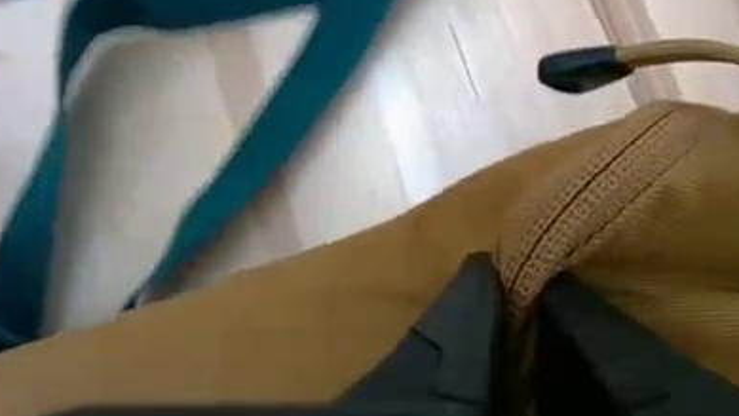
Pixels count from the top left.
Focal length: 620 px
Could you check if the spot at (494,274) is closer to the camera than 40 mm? no
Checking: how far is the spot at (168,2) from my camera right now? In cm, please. Roughly 20 cm from the viewpoint.
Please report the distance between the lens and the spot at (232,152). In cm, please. The camera is 19 cm from the spot at (232,152).
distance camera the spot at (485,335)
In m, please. I'd estimate 0.07 m.
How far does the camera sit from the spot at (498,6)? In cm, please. I'd say 19 cm.
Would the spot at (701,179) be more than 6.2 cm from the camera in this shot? yes
